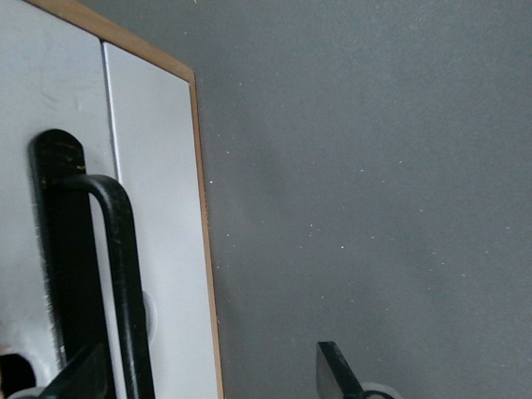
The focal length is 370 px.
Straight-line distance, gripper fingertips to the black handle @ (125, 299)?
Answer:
approximately 1.9 in
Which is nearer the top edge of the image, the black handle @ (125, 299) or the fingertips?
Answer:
the black handle @ (125, 299)
